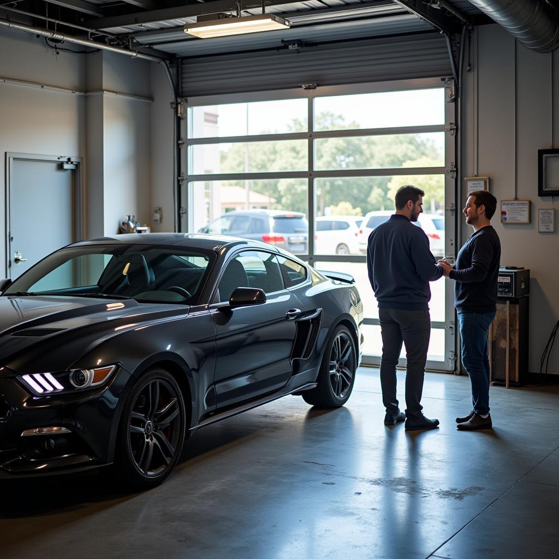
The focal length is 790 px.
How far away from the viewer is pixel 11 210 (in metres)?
8.77

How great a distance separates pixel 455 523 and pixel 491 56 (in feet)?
18.7

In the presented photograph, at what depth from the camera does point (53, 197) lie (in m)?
9.38

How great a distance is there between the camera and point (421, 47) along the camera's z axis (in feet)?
28.3

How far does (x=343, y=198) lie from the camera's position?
9.23 meters

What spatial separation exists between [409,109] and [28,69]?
4.27 metres

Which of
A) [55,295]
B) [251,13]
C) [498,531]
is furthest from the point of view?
[251,13]

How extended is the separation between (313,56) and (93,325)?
589 cm

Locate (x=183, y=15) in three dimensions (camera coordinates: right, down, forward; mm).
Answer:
(-950, -2624, 7867)

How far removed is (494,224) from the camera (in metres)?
8.34

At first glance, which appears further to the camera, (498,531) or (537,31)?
(537,31)

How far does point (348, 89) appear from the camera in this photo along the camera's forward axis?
9.04 m

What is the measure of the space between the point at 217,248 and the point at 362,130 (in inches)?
163

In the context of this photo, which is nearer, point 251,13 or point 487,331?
point 487,331

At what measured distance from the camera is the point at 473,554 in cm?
362

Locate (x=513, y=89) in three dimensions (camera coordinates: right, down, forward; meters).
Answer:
(2.42, -1.96, 8.18)

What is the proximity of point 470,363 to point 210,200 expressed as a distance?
5.04 m

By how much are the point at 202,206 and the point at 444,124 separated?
3.29 metres

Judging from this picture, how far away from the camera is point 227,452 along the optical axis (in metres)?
5.36

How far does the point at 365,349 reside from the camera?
365 inches

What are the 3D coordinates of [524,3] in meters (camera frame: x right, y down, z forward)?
(1.94, -2.18, 6.28)

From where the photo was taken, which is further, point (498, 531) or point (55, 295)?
point (55, 295)

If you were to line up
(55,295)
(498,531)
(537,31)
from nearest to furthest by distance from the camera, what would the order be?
(498,531), (55,295), (537,31)
